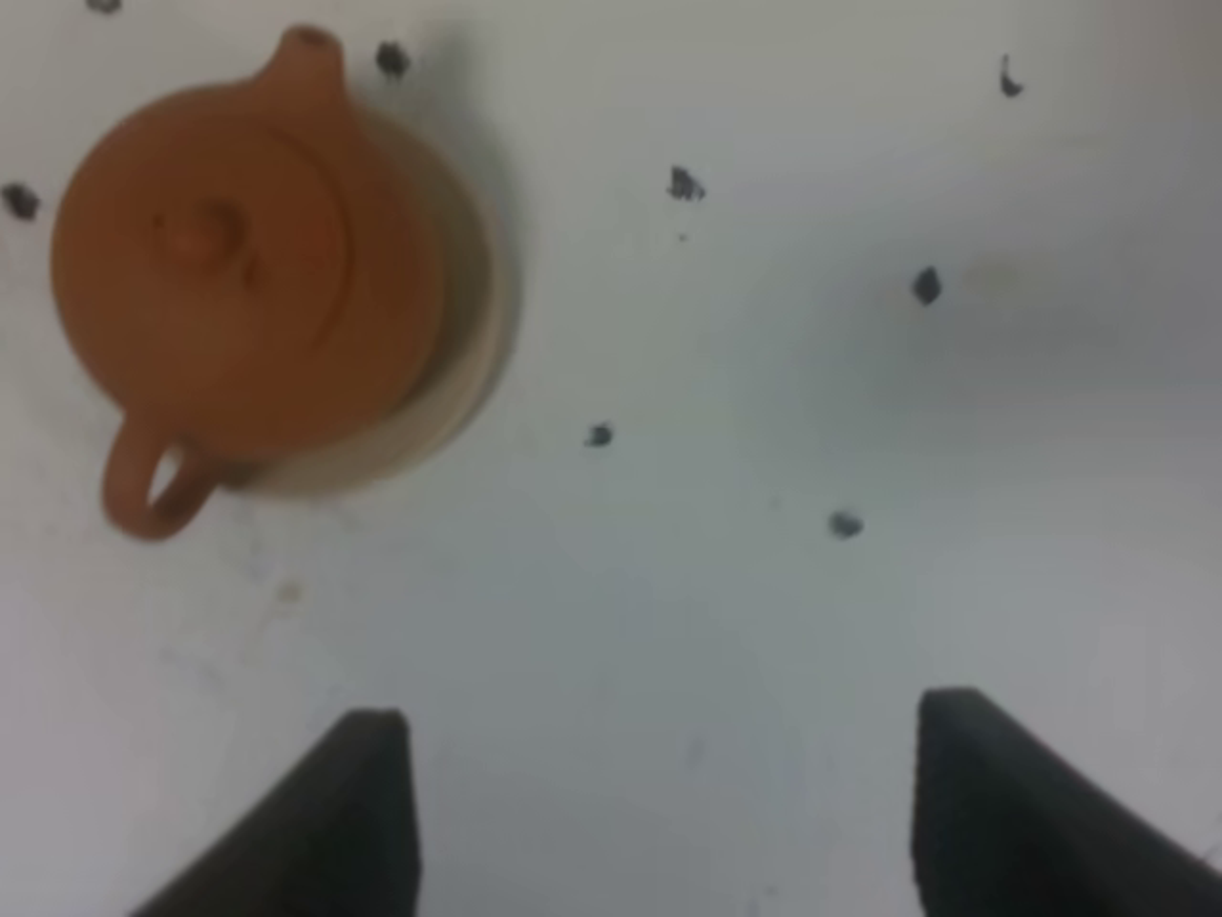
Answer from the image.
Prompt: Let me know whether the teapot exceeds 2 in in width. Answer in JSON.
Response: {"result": true}

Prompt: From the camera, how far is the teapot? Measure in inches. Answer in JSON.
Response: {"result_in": 9.6}

